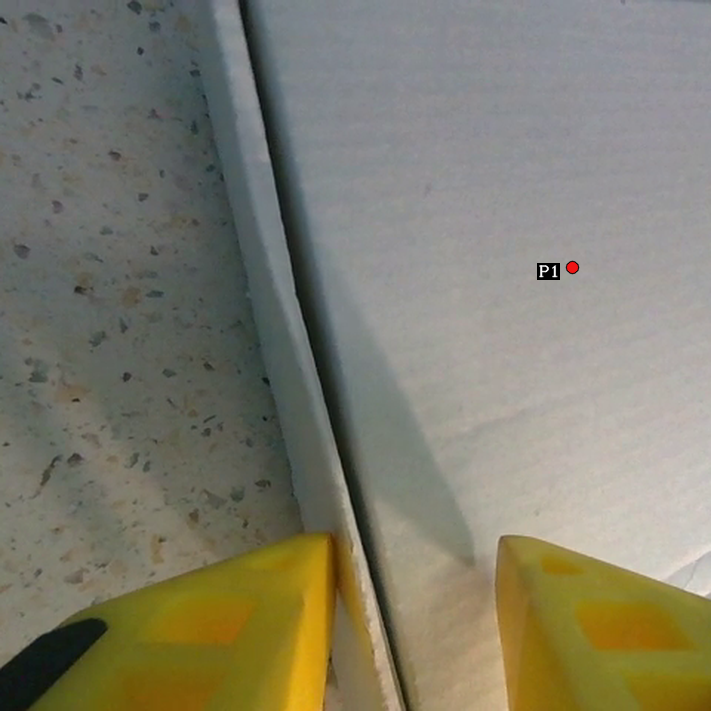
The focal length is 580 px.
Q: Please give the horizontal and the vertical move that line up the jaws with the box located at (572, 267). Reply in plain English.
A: 30 mm right and 37 mm up to line up with the box located at (572, 267).
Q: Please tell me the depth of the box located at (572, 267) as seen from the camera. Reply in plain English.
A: About 113 mm.
